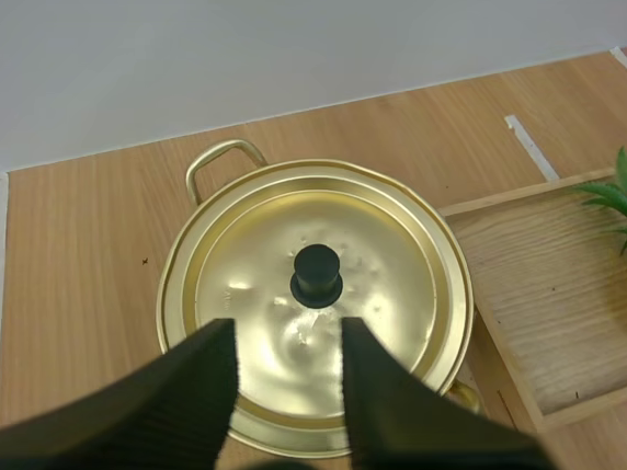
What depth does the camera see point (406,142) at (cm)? 37.8 cm
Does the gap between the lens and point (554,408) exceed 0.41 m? No
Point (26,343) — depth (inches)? 11.5 in
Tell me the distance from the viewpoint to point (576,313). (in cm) 28.9 cm
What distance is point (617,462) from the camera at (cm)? 25.1 cm
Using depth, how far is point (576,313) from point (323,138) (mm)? 243 mm
